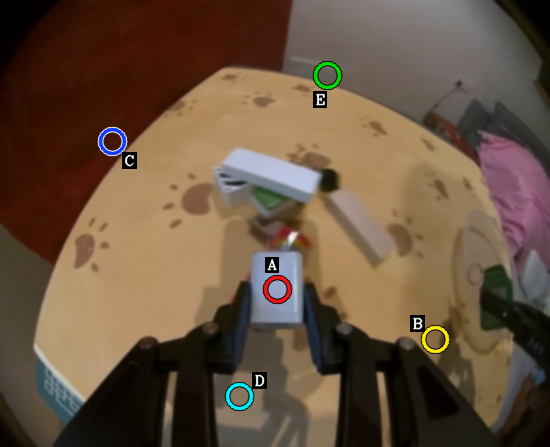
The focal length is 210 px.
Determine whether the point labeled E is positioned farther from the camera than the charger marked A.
yep
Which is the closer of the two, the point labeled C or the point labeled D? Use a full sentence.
Between the point labeled C and the point labeled D, the lens is nearest to the point labeled D.
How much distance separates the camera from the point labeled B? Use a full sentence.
From the lens, the point labeled B is about 17.2cm away.
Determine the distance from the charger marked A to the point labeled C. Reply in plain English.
Straight-line distance, the charger marked A to the point labeled C: 30.9cm.
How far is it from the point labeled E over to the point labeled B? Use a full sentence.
Between the point labeled E and the point labeled B, the distance is 171.9cm.
